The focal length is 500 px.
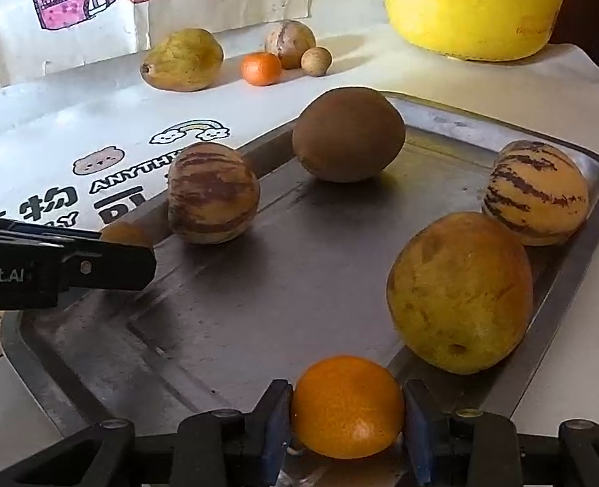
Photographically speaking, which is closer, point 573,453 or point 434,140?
point 573,453

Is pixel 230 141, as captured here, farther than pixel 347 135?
Yes

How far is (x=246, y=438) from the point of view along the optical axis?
0.097 m

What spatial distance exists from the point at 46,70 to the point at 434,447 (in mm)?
433

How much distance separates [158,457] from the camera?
8.8cm

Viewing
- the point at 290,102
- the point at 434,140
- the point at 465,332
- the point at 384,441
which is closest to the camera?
the point at 384,441

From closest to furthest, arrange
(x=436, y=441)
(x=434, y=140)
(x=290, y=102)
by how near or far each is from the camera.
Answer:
(x=436, y=441) < (x=434, y=140) < (x=290, y=102)

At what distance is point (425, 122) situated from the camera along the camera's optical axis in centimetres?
34.2

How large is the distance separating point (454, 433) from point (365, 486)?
6.7cm

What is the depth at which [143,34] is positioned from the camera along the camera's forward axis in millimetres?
423

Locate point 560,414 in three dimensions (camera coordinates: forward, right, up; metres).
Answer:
(0.162, 0.096, -0.063)

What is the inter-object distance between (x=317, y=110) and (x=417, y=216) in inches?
3.25

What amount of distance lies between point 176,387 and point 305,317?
0.202 ft

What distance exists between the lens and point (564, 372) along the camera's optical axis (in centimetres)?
17.7

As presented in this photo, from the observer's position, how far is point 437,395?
175mm

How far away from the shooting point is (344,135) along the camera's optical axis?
0.886 feet

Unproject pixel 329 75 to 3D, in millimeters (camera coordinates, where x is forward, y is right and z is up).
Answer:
(436, 25, 150)

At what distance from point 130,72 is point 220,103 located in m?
0.114

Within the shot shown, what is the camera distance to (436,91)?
399 millimetres

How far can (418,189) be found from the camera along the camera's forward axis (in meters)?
0.282

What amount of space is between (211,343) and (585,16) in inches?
23.89

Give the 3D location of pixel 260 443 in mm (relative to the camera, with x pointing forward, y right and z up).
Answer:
(96, -8, -40)

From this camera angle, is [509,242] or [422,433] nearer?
[422,433]
